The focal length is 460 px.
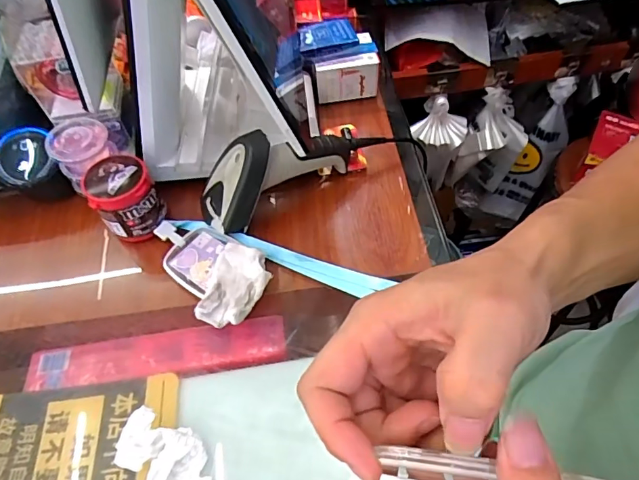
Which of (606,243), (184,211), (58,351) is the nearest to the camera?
(606,243)

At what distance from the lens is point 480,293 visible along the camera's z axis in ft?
0.56

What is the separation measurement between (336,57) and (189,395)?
1.490 ft

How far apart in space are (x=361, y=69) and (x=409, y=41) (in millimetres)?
334

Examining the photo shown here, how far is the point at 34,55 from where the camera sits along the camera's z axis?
481 mm

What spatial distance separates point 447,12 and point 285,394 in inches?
32.61

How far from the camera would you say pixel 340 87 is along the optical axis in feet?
2.15

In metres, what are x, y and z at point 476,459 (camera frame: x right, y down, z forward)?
(0.060, 0.083, 0.172)

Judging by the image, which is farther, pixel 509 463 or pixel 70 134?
pixel 70 134

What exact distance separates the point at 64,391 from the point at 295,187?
1.099 ft

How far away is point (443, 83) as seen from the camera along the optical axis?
0.97 metres

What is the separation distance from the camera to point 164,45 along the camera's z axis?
456 mm

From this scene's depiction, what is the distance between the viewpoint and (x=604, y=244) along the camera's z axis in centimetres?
24.1

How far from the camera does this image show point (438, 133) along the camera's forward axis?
101.5 centimetres

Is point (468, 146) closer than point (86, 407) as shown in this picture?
No

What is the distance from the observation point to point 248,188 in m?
0.50

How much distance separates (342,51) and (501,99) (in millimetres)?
522

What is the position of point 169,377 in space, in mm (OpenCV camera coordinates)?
(-151, 140, 489)

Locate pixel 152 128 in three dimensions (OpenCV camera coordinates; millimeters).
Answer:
(-176, -118, 512)

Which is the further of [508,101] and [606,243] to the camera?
[508,101]

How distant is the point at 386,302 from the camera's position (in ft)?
0.65

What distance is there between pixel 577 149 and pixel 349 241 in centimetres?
79.4

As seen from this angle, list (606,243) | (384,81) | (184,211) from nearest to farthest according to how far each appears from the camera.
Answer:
(606,243) < (184,211) < (384,81)
